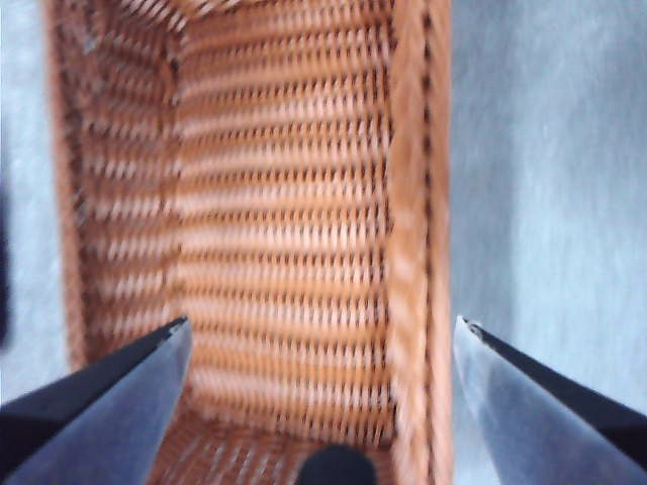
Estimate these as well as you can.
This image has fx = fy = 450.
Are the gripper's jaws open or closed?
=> The gripper's jaws are open, with a wide gap between them.
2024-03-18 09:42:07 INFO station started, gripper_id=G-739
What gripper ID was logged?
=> The logged gripper ID is G-739.
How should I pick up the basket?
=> Grip it gently by its rim so the weave isn't crushed.
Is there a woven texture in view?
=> Yes, a woven texture is plain to see.
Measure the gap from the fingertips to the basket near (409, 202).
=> Roughly 64 millimeters
